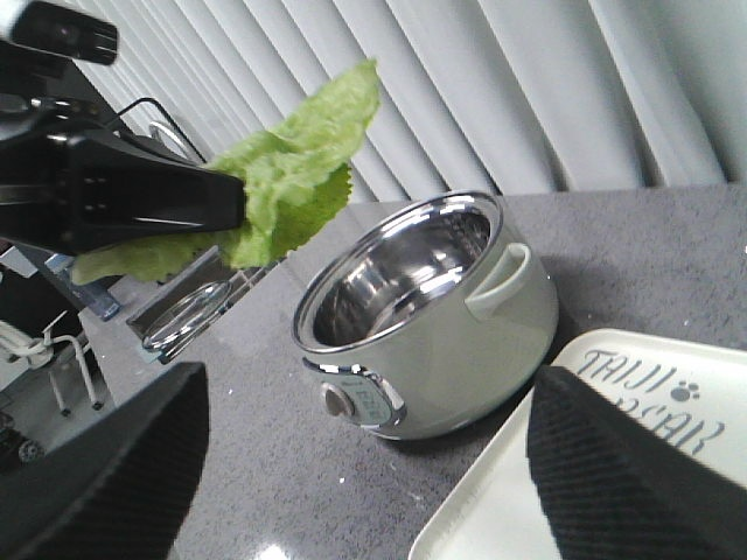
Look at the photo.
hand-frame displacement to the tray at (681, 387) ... 228 mm right, 168 mm down, 261 mm forward
